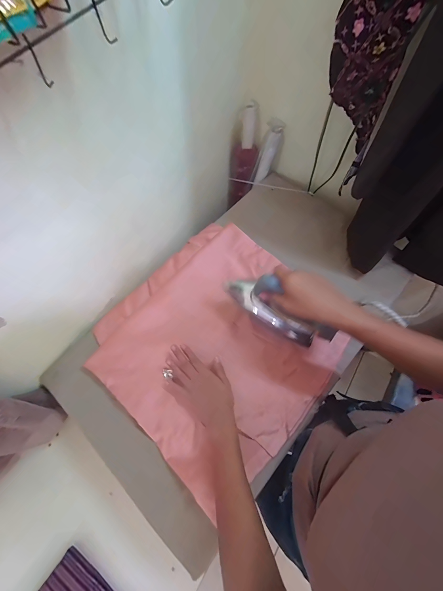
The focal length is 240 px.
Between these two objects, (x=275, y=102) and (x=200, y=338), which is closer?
(x=200, y=338)

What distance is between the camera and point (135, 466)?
45.5cm

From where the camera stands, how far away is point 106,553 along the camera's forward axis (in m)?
0.520

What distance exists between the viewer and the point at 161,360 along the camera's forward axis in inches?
20.16

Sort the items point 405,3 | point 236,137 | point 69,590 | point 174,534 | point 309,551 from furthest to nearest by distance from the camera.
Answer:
point 236,137 > point 69,590 > point 174,534 > point 405,3 > point 309,551

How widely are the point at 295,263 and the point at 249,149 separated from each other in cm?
36.4

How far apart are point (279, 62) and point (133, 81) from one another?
349 mm

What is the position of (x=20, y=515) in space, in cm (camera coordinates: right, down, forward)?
(-45.0, 49.1, 54.0)

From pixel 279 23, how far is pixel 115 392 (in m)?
0.799

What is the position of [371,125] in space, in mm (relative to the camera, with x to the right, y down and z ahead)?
(286, -323, 460)

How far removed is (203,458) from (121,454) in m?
0.162

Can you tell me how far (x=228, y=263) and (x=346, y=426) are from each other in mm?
400

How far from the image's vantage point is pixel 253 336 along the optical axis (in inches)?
21.27

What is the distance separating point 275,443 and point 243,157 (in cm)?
74.4

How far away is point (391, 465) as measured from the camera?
28.9cm

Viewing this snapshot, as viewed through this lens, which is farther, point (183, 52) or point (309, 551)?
point (183, 52)

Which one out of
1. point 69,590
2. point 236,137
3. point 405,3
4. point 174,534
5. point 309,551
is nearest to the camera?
point 309,551

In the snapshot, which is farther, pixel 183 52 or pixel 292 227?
pixel 292 227

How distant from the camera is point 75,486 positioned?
1.908 ft

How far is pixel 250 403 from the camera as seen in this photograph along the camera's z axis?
489 mm

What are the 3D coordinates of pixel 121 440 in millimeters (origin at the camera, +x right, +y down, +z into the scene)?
(-196, 284, 472)

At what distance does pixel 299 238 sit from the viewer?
64.9 centimetres

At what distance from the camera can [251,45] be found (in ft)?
1.781
